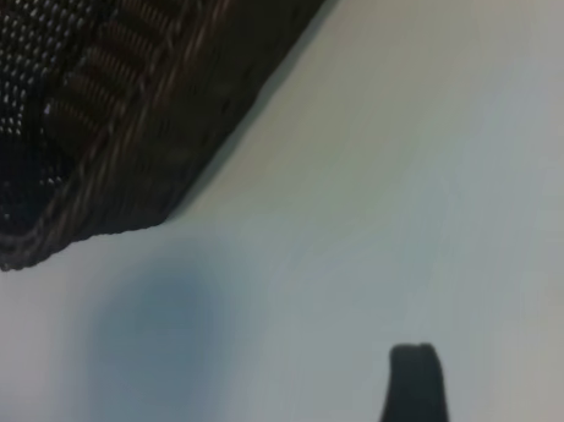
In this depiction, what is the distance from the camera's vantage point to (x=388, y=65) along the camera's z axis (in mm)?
372

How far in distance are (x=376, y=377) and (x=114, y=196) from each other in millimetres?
162

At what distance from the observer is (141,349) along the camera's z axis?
1.298 ft

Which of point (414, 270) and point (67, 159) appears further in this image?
point (67, 159)

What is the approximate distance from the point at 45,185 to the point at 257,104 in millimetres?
150

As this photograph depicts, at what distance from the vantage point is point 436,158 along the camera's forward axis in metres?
0.340

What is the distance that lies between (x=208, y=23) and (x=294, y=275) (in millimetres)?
147

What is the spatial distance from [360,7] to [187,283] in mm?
206

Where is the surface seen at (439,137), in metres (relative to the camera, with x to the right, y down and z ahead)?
(0.088, -0.041, 0.343)

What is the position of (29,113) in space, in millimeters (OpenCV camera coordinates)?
(-184, -72, 472)

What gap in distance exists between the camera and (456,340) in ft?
0.997

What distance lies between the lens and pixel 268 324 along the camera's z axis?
0.358 metres

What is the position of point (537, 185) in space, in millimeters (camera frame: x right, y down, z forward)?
(128, -13, 308)

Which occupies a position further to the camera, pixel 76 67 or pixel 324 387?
pixel 76 67

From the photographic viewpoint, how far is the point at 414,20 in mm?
373

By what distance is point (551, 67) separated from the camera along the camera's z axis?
32.3 centimetres

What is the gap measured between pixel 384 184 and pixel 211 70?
11.4cm

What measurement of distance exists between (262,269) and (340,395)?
0.087 m

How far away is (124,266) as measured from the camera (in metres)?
0.426

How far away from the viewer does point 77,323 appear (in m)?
0.429

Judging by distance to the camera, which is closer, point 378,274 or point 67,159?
point 378,274
